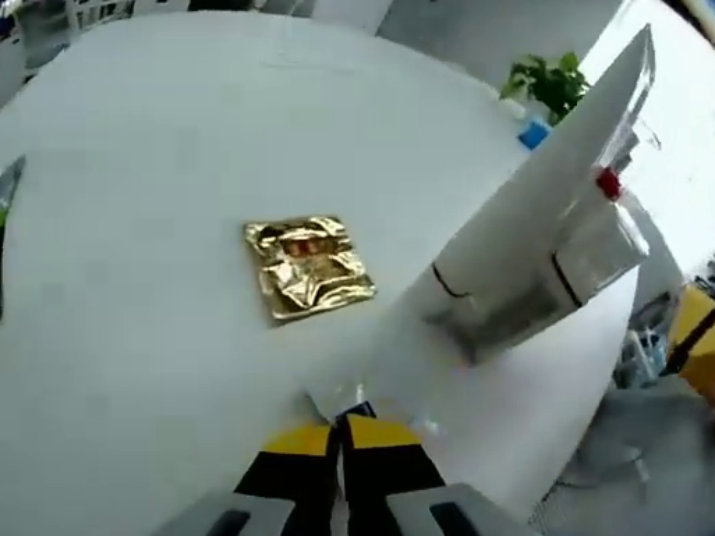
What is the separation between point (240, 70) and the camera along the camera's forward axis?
0.293m

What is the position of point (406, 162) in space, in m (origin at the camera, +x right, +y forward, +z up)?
(0.049, 0.277, 0.104)

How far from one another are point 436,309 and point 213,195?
150 mm

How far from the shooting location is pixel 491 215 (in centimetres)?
11.6

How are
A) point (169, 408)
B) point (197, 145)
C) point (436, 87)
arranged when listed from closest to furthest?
1. point (169, 408)
2. point (197, 145)
3. point (436, 87)

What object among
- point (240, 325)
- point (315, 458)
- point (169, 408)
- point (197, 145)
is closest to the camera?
point (315, 458)

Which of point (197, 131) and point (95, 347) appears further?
point (197, 131)

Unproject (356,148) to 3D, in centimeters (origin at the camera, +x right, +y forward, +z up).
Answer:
(0.0, 25.6, 11.0)

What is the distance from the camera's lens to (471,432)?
0.458 ft

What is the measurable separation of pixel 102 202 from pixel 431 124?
40.3 cm

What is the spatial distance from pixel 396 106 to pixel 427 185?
7.48 inches

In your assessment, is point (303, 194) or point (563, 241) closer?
point (563, 241)

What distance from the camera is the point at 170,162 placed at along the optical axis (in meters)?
0.167

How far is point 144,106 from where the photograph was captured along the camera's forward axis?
194mm

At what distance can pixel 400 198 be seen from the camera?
23.4 cm

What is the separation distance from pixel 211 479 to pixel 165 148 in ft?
0.701

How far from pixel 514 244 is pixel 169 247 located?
168mm

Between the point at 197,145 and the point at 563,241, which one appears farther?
the point at 197,145

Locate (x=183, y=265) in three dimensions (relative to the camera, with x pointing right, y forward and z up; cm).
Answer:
(-8.9, 13.3, 0.2)

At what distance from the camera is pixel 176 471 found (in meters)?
0.081

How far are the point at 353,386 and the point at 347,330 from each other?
2.9 centimetres

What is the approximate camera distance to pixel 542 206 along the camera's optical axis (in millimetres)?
97

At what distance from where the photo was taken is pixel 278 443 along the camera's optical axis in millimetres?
79
